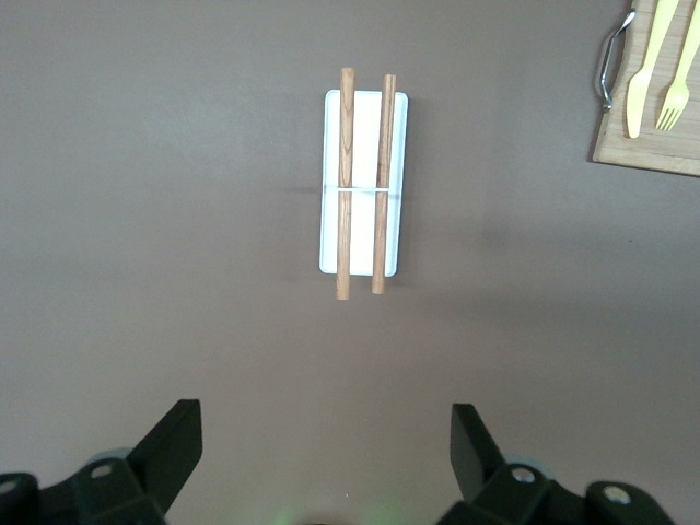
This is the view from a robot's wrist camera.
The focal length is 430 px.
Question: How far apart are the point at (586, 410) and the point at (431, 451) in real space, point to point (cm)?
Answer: 23.7 cm

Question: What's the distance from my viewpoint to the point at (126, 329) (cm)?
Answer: 62.8 cm

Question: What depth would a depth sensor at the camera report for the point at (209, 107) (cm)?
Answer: 55.7 cm

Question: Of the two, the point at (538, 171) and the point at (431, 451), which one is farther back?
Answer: the point at (431, 451)

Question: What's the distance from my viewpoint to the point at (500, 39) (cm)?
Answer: 52.5 cm

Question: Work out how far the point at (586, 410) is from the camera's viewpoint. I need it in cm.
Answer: 62.1 cm

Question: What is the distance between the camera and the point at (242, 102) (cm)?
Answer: 55.4 cm

